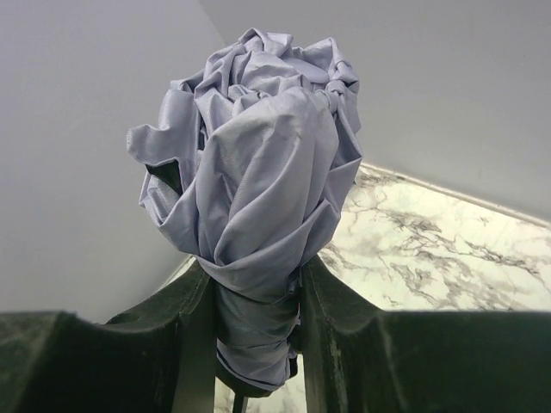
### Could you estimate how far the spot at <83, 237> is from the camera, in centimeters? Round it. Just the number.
68

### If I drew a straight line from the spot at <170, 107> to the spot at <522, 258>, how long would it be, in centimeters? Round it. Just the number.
56

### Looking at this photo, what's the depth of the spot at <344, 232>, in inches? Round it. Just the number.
26

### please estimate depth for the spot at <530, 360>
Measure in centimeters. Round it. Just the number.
3

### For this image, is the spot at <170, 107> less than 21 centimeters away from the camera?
Yes.

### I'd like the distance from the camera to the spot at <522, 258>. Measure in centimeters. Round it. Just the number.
49

